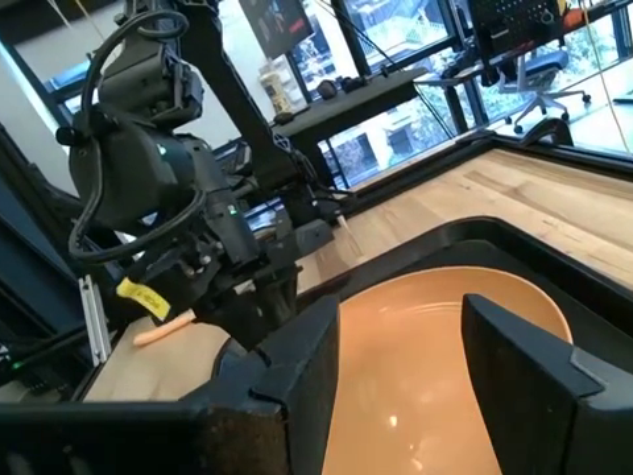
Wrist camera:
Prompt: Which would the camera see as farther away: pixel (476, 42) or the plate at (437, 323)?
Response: Pixel (476, 42)

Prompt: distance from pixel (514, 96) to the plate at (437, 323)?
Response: Approx. 347.7 cm

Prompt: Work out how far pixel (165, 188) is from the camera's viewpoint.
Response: Approx. 29.8 cm

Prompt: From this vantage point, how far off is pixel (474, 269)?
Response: Approx. 37.3 cm

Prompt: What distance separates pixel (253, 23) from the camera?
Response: Approx. 141.6 cm

